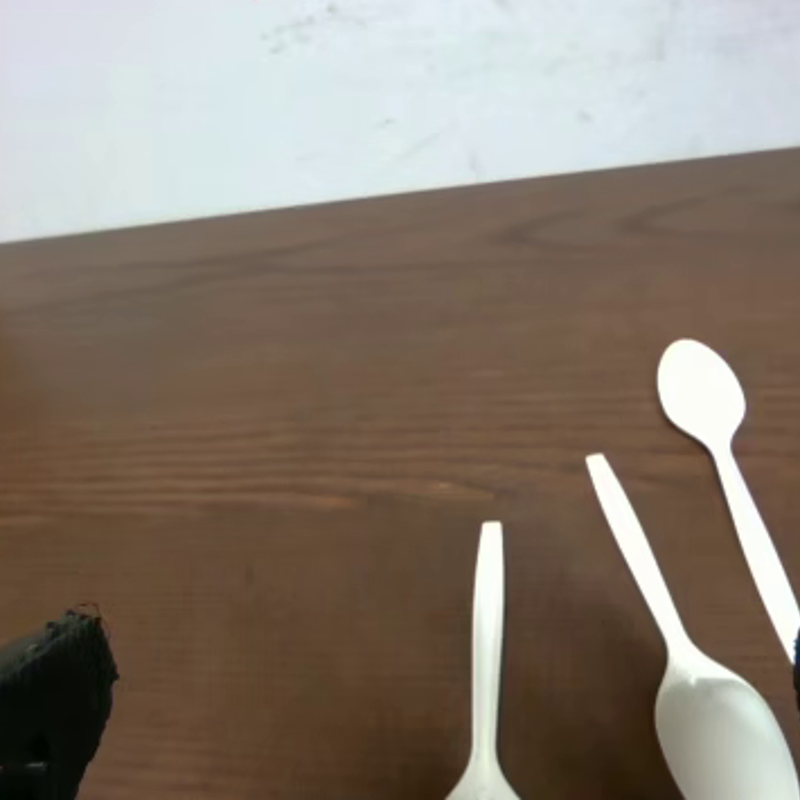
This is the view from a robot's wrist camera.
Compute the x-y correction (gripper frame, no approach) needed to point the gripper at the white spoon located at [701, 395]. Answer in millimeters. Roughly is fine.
122mm right, then 81mm down
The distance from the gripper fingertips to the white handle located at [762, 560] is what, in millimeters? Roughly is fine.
222mm
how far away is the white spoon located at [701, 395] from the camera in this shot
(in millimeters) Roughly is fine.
349mm
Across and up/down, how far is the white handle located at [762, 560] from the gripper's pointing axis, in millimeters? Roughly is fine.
122mm right, then 107mm down
